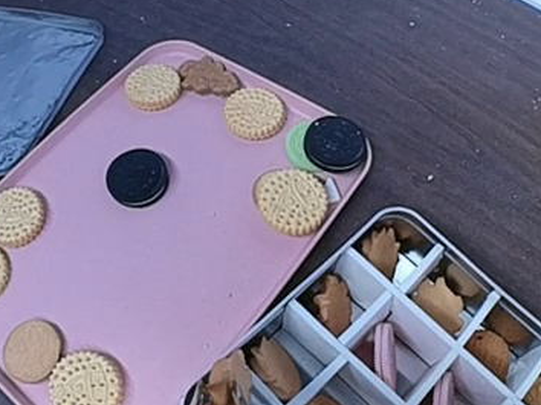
Question: When you look at this photo, can you tell me which of the two, the round tan cookie at column 254, row 109 or the white divided box, is positioned farther away from the camera that took it? Tell me briefly.
Answer: The farther one is the round tan cookie.

Question: Planning a pinch grasp: is the round tan cookie at column 254, row 109 narrower than the 2 cm finger gap? (Y/N)
Answer: N

Question: Where along the depth axis is the pink tray, counting from the camera? [centimetres] Tell me briefly.
Answer: The camera is 33.7 cm from the pink tray.

